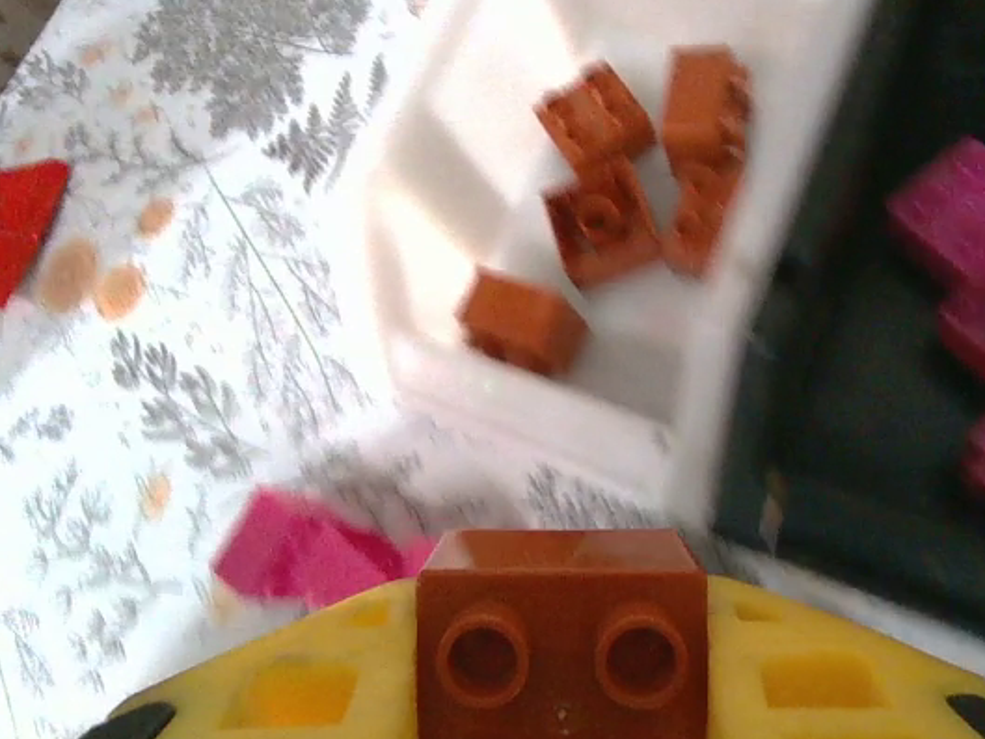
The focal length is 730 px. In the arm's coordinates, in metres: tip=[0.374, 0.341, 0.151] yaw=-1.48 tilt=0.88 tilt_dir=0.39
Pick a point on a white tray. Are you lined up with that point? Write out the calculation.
White tray: pixel (507, 103)
Spot straight below the gripper: (558, 618)
Error right in the image ≈ -0.048 m
Error up in the image ≈ 0.172 m
Image right, in the arm's axes = (cos(yaw), sin(yaw)) = (cos(-1.48), sin(-1.48)) = (0.091, -0.996)
Image up, in the arm's axes = (-sin(yaw), cos(yaw)) = (0.996, 0.091)
Move = error right * image right + error up * image up = -0.048 * (0.091, -0.996) + 0.172 * (0.996, 0.091) = (0.167, 0.063) m
New position = tip + move = (0.374, 0.341) + (0.167, 0.063) = (0.541, 0.404) m
Distance to move = sqrt(0.167^2 + 0.063^2) = 0.178 m
Lined up (within 0.02 m)? 0.178 >= 0.02, so no
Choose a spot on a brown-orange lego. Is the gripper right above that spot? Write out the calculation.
Brown-orange lego: pixel (563, 650)
Spot straight below the gripper: (558, 618)
Error right in the image ≈ 0.006 m
Error up in the image ≈ -0.004 m
Image right, in the arm's axes = (cos(yaw), sin(yaw)) = (cos(-1.48), sin(-1.48)) = (0.091, -0.996)
Image up, in the arm's axes = (-sin(yaw), cos(yaw)) = (0.996, 0.091)
Move = error right * image right + error up * image up = 0.006 * (0.091, -0.996) + (-0.004) * (0.996, 0.091) = (-0.003, -0.006) m
New position = tip + move = (0.374, 0.341) + (-0.003, -0.006) = (0.371, 0.335) m
Distance to move = sqrt((-0.003)^2 + (-0.006)^2) = 0.007 m
Lined up (within 0.02 m)? 0.007 < 0.02, so yes
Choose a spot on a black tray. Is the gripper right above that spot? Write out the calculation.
Black tray: pixel (881, 382)
Spot straight below the gripper: (558, 618)
Error right in the image ≈ 0.057 m
Error up in the image ≈ 0.065 m
Image right, in the arm's axes = (cos(yaw), sin(yaw)) = (cos(-1.48), sin(-1.48)) = (0.091, -0.996)
Image up, in the arm's axes = (-sin(yaw), cos(yaw)) = (0.996, 0.091)
Move = error right * image right + error up * image up = 0.057 * (0.091, -0.996) + 0.065 * (0.996, 0.091) = (0.070, -0.051) m
New position = tip + move = (0.374, 0.341) + (0.070, -0.051) = (0.444, 0.290) m
Distance to move = sqrt(0.070^2 + (-0.051)^2) = 0.087 m
Lined up (within 0.02 m)? 0.087 >= 0.02, so no
